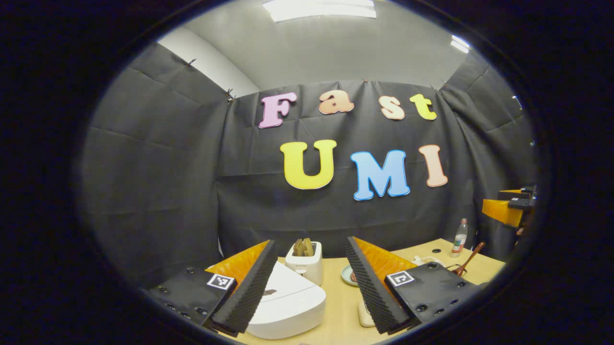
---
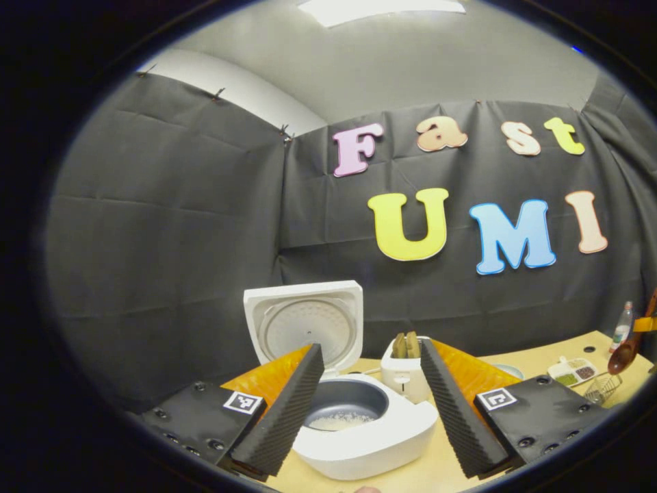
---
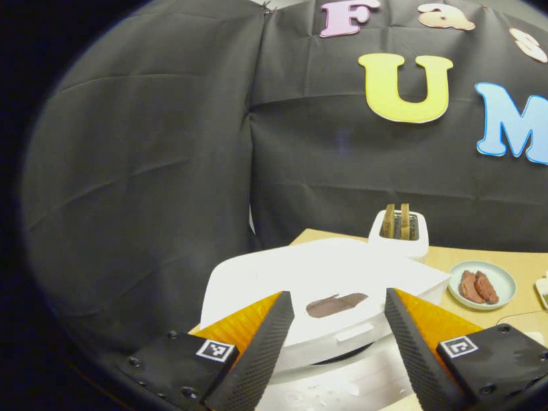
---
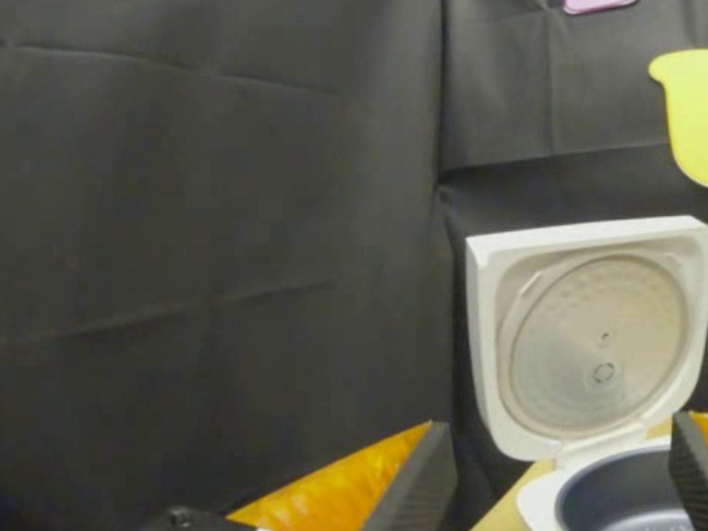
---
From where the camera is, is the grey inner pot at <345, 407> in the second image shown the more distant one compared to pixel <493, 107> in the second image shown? No.
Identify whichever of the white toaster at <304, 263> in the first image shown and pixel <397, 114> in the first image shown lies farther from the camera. Pixel <397, 114> in the first image shown.
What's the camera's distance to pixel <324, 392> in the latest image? Approximately 36 inches.
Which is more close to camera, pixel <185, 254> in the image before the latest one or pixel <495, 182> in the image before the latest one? Pixel <495, 182> in the image before the latest one.
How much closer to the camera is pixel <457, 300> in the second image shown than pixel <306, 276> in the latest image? 7 inches.
